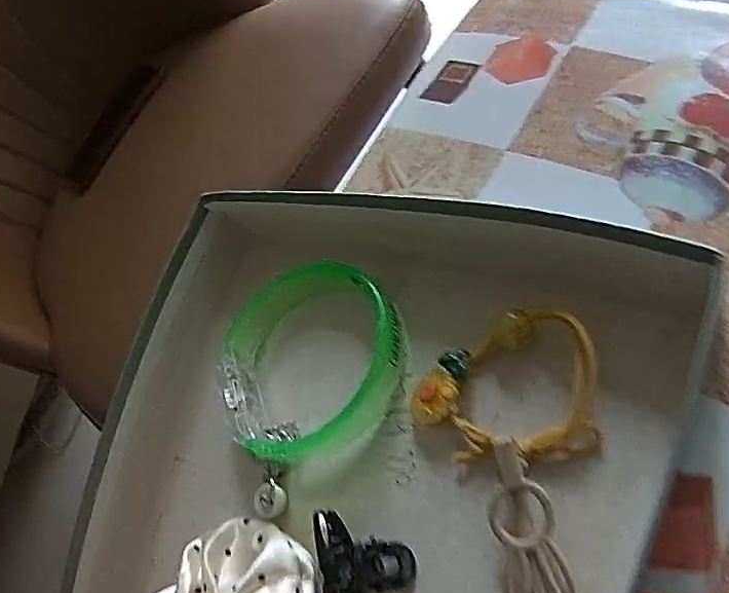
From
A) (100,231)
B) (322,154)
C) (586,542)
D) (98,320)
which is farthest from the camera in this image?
(100,231)

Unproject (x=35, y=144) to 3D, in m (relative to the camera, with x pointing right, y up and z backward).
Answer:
(-0.434, 0.226, -0.743)

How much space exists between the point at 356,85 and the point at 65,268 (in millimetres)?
366

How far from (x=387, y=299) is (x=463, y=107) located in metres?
0.101

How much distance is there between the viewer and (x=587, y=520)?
0.168 metres

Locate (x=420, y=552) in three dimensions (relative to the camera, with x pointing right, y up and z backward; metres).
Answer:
(0.017, -0.081, -0.190)

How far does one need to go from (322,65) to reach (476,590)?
49.1 centimetres

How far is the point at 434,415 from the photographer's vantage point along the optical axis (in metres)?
0.199

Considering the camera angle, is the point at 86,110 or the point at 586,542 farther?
the point at 86,110

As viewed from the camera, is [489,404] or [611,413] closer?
[611,413]

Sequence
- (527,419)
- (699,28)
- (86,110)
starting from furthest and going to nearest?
(86,110) > (699,28) > (527,419)

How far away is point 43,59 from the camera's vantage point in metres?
0.715

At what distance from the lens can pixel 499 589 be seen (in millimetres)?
172

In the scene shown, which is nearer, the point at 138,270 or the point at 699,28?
the point at 699,28

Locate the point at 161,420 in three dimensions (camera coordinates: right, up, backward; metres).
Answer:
(-0.089, -0.049, -0.262)

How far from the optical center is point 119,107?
0.713 m

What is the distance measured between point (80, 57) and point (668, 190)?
772mm

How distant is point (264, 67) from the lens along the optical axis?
595 millimetres

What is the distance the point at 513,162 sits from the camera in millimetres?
243

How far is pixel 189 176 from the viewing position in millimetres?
573

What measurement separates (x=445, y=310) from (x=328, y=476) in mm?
71

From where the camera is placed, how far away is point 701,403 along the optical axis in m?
0.171

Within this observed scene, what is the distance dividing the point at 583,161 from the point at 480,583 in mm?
157
